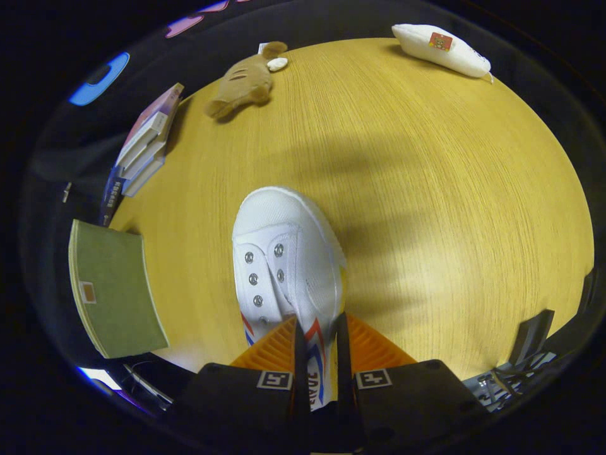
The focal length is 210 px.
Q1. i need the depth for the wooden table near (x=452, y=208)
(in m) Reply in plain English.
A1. The distance from the camera to the wooden table near (x=452, y=208) is 0.154 m.

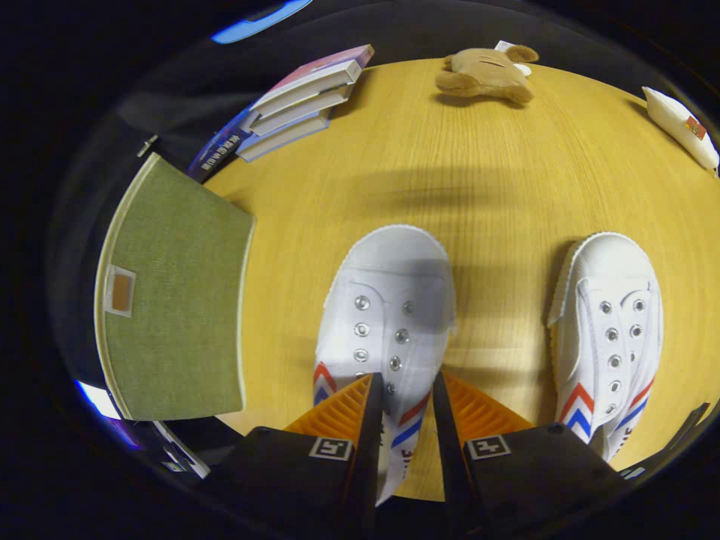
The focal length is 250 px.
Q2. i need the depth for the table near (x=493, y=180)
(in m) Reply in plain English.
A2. The distance from the camera to the table near (x=493, y=180) is 0.180 m.

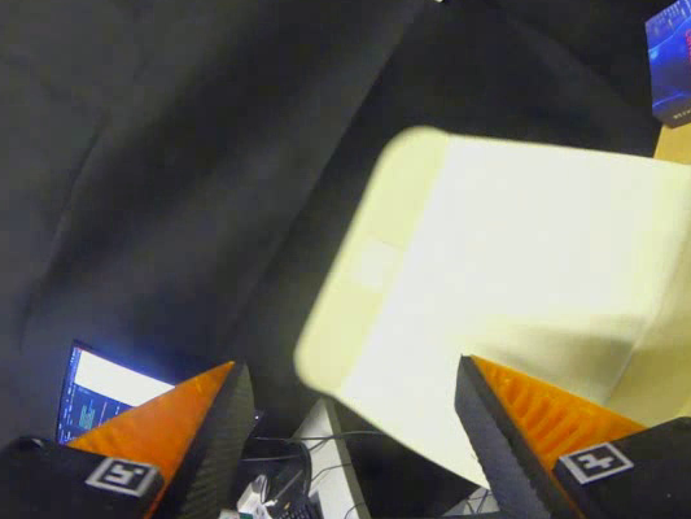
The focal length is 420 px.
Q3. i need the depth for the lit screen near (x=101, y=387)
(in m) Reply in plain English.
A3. The distance from the camera to the lit screen near (x=101, y=387) is 0.645 m.

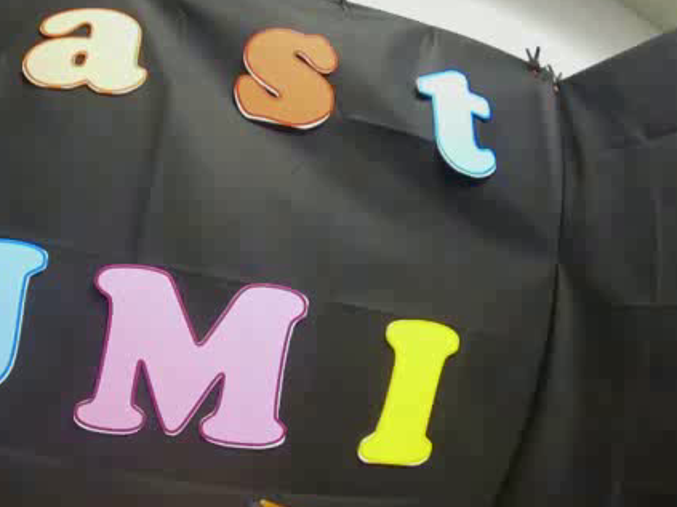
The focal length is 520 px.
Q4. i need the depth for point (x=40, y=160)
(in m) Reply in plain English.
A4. The distance from the camera to point (x=40, y=160) is 0.805 m.

